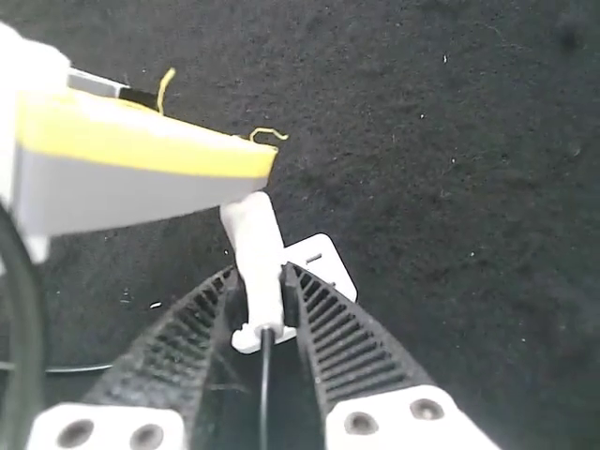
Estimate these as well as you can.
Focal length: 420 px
Tell me the distance between the camera and the small white plug located at 250,234. [inches]
about 4.8 in

Under 8 in from the camera, point 249,370?
yes

What's the distance from my viewpoint to point 249,76 (inches)?
about 8.8 in

